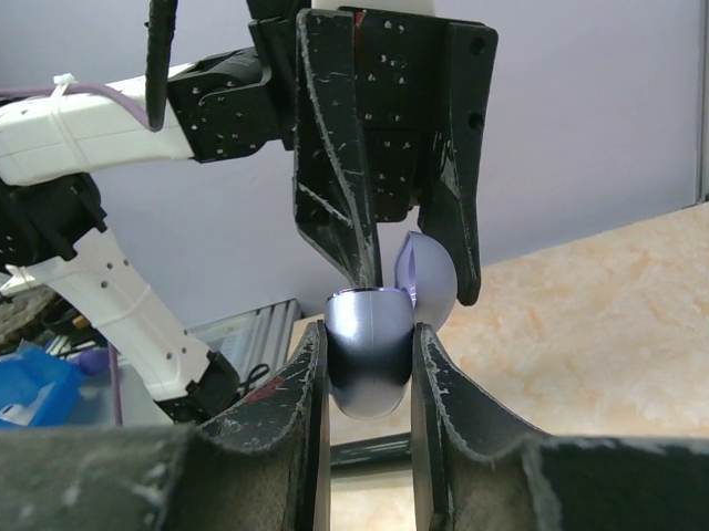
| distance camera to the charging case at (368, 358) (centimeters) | 13.0 |
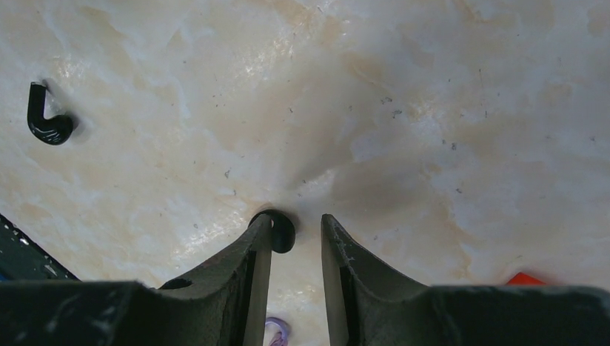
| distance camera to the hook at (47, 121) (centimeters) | 16.3 |
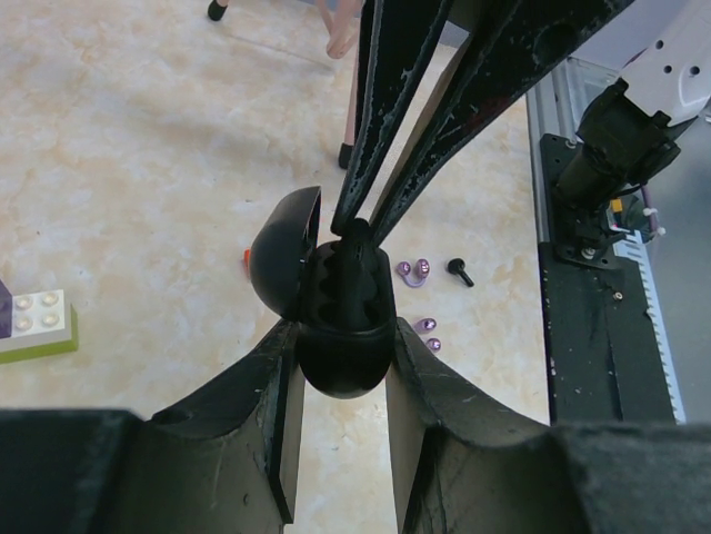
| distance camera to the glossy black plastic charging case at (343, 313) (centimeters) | 11.1 |
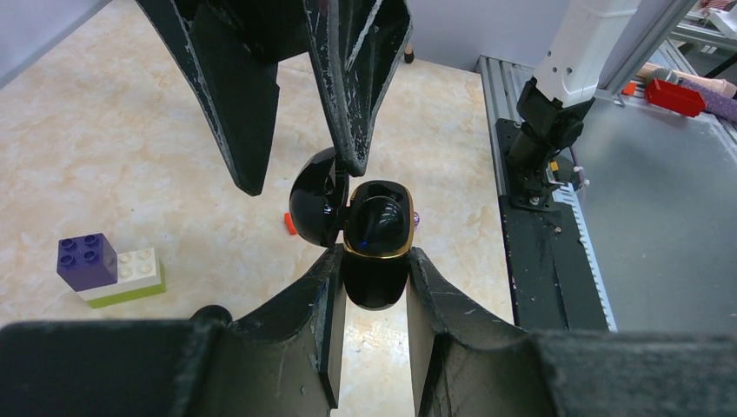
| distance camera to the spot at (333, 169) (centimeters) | 13.3 |
